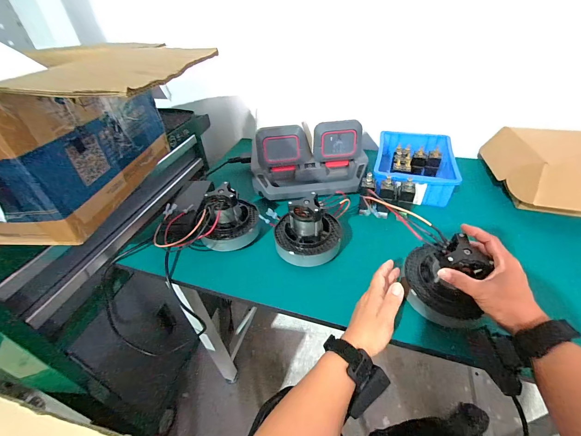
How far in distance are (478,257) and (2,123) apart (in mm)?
583

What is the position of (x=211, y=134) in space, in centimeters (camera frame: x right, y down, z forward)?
(-30.7, -32.5, 103.9)

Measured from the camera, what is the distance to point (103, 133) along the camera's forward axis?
408 millimetres

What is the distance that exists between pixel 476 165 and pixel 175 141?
2.798 ft

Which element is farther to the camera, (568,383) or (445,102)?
(445,102)

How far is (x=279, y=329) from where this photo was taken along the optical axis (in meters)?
1.150

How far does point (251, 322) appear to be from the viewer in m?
1.097

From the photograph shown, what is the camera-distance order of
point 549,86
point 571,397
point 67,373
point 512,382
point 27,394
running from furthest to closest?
point 549,86, point 67,373, point 27,394, point 512,382, point 571,397

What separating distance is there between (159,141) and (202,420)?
911 millimetres

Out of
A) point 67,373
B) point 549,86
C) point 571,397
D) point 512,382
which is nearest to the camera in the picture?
point 571,397

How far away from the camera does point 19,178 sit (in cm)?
31.3

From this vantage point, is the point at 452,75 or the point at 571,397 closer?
the point at 571,397

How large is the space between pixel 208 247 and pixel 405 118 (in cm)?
90.5

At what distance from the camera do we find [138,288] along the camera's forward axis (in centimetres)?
66.1

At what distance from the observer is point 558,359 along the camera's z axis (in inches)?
11.05

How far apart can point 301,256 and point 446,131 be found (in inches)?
33.75

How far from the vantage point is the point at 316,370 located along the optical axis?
0.316 meters

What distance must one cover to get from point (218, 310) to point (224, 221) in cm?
76.4

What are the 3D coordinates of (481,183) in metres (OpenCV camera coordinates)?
(0.481, -0.088, 0.673)

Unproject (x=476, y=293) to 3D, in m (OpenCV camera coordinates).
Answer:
(0.234, 0.094, 0.336)

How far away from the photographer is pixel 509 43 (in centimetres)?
81.9

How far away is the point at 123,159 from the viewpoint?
17.91 inches

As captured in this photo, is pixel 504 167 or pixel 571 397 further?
pixel 504 167
